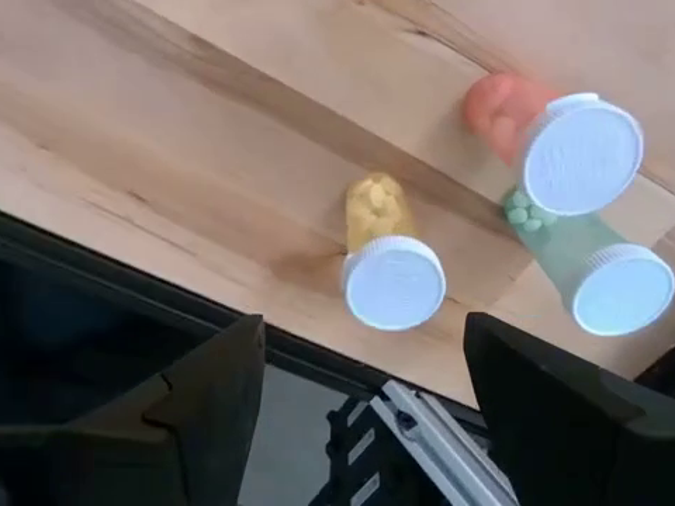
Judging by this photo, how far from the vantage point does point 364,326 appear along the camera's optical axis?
208 mm

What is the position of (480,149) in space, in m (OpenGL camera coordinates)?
(0.052, 0.038, -0.166)

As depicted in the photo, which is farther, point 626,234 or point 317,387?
point 317,387

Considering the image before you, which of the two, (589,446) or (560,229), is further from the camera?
(560,229)

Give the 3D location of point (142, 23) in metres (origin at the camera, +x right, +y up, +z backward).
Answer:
(-0.063, 0.074, -0.144)

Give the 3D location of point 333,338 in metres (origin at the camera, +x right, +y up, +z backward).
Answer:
(-0.002, -0.039, -0.212)

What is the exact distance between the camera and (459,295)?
20.0cm

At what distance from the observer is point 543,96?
14.5cm

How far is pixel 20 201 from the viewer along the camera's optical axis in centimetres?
17.5

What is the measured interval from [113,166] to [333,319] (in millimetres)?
110

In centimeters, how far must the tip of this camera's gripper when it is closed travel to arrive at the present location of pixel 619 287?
6.8

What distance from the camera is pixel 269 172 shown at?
170mm

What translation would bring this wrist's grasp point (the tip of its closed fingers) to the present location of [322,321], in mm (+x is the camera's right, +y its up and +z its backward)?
(-15, -13, -97)

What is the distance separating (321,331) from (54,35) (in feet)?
0.50

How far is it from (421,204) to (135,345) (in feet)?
0.48

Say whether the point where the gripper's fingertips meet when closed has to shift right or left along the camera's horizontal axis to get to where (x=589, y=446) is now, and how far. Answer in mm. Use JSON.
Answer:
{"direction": "right", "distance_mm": 27}

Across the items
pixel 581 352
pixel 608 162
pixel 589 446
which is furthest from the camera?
pixel 581 352

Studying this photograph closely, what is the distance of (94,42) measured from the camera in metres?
0.15

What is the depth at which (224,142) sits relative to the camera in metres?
0.17

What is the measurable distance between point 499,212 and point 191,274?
129 millimetres

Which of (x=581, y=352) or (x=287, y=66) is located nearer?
(x=287, y=66)

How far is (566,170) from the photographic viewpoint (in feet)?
0.35

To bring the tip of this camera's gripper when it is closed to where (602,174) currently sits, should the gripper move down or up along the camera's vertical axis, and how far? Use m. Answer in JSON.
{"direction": "up", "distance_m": 0.036}

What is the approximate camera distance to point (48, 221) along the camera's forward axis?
18.0 cm

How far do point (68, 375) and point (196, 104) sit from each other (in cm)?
15.6

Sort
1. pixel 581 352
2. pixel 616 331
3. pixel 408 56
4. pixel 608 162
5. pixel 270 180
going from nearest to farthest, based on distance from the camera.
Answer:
pixel 608 162
pixel 616 331
pixel 408 56
pixel 270 180
pixel 581 352

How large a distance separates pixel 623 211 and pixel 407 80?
101mm
